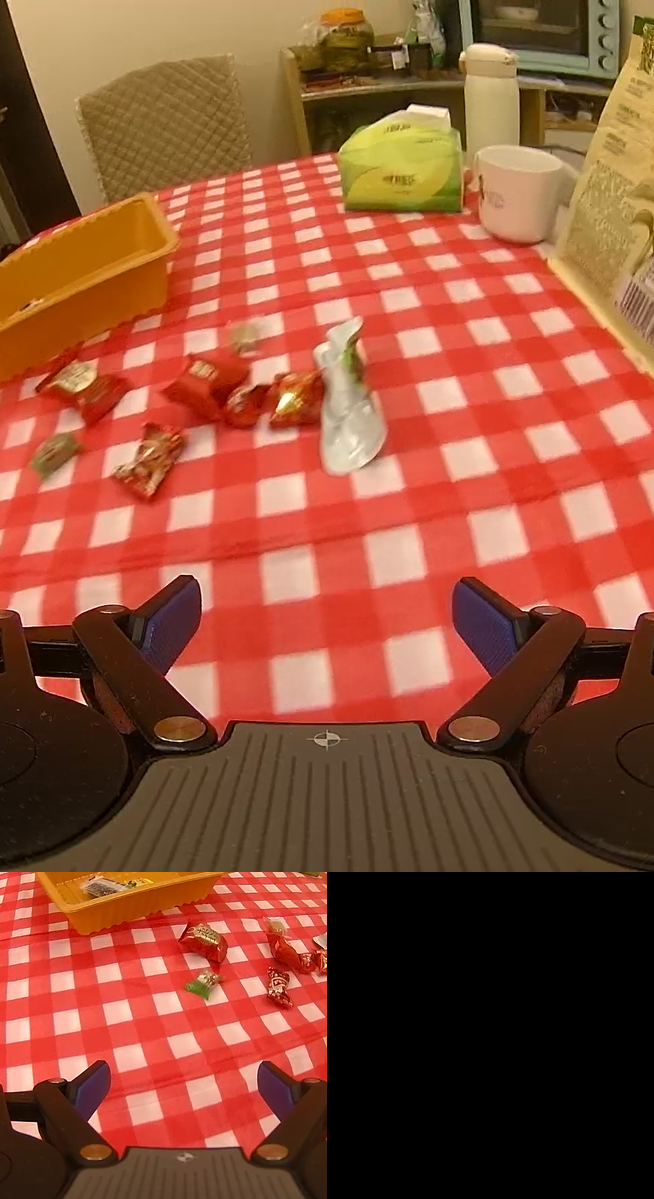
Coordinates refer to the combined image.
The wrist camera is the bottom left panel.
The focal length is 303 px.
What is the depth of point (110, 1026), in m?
0.30
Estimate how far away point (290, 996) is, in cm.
35.8
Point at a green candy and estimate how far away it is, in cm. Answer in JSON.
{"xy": [203, 983], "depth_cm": 33.6}
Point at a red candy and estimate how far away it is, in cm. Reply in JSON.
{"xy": [278, 987], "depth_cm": 34.3}
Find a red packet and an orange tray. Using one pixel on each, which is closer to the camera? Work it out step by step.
Red packet: pixel (203, 940), depth ≈ 35.9 cm
Orange tray: pixel (192, 892), depth ≈ 43.4 cm
Depths: 35.9 < 43.4
Closer: red packet
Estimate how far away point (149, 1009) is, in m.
0.32
